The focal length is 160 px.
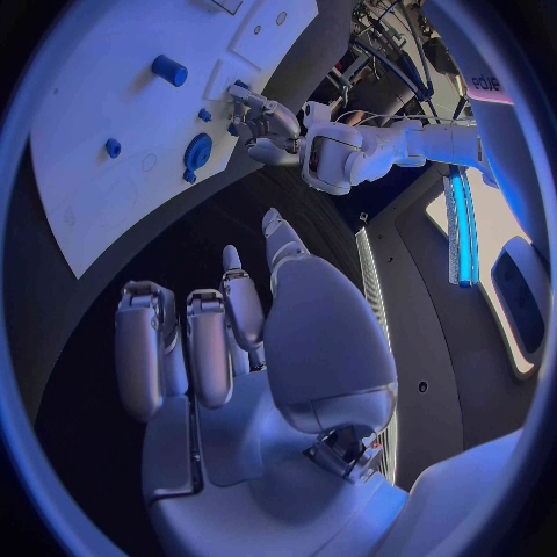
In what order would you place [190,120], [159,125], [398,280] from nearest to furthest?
[159,125]
[190,120]
[398,280]

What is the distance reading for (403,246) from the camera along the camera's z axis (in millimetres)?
1738

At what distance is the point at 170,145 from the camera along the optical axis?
0.558 feet

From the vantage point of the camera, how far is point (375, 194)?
240.1 cm

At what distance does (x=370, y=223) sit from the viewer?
268.4cm

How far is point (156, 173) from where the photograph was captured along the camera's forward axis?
182 millimetres

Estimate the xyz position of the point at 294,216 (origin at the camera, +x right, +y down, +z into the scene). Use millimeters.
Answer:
(191, -469, 1432)

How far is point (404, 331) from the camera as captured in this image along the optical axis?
1256mm

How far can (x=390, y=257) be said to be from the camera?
1882 mm

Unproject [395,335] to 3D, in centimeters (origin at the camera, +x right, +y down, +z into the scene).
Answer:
(128.8, 49.2, 133.1)

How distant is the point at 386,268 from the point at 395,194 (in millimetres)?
1398

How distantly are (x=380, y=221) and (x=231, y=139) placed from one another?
119.49 inches

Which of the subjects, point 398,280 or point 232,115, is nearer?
point 232,115

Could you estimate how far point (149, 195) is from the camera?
197 millimetres

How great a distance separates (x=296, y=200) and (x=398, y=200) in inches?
85.13

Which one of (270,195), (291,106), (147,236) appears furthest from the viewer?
(270,195)

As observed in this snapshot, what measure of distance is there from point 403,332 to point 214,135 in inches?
74.91

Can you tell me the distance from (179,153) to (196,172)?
3.52 inches

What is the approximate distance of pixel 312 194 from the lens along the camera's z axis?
2.085 metres

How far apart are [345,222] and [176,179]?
3.032m

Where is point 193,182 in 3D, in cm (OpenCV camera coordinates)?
(-16.0, -15.2, 26.5)

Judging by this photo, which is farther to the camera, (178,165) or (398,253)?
(398,253)
